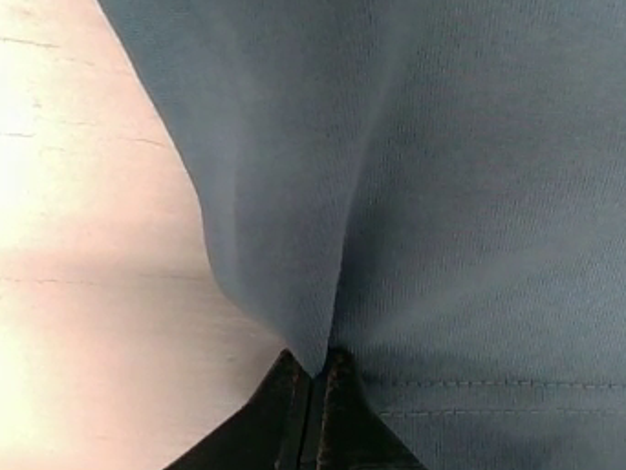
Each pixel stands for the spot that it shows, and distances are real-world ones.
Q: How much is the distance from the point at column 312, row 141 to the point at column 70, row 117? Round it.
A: Roughly 4 centimeters
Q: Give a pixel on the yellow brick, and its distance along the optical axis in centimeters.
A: I can't find the yellow brick in this picture.
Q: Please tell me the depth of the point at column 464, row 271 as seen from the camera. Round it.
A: Roughly 13 centimeters
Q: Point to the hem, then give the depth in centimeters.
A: column 317, row 361, 13 centimeters
